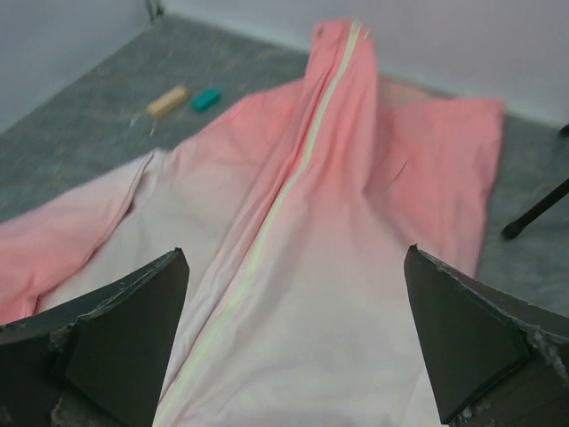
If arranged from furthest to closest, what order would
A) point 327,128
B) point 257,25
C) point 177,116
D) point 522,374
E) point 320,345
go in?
point 257,25 → point 177,116 → point 327,128 → point 320,345 → point 522,374

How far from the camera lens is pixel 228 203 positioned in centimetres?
54.1

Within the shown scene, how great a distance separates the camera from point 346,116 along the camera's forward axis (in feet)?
1.758

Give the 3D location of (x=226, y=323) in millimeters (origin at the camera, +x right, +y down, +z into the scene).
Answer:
(-67, 127, 446)

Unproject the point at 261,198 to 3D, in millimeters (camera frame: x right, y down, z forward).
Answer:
(-30, -20, 527)

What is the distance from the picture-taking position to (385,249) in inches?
17.71

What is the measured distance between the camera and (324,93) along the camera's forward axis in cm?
55.8

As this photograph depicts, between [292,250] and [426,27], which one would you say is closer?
[292,250]

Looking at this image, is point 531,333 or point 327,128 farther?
point 327,128

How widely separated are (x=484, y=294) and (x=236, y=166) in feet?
1.678

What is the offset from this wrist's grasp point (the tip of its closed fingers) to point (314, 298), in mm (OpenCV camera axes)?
(32, 85, 311)

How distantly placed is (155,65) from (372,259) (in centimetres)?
59.5

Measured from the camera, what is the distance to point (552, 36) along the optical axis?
56.3 cm

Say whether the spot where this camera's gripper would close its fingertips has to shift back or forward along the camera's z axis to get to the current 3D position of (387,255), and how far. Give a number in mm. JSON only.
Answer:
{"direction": "forward", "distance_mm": 299}

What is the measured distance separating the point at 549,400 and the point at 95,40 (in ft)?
3.222

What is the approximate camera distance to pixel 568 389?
0.192ft

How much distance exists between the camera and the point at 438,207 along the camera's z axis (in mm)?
501

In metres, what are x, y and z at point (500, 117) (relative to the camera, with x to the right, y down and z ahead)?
(0.334, -0.148, 0.579)

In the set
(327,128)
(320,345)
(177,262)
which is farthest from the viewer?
(327,128)

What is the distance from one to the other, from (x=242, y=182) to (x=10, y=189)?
363 mm

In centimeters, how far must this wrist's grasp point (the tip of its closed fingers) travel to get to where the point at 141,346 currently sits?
6.3

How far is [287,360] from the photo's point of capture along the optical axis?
1.313 feet

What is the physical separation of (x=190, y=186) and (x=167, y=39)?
0.438m

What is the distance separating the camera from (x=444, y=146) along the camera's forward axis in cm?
56.6

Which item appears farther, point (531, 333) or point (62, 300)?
point (62, 300)

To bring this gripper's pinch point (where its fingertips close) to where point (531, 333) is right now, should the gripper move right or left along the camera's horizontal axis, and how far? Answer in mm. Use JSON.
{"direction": "right", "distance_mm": 43}

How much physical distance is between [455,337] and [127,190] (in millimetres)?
515
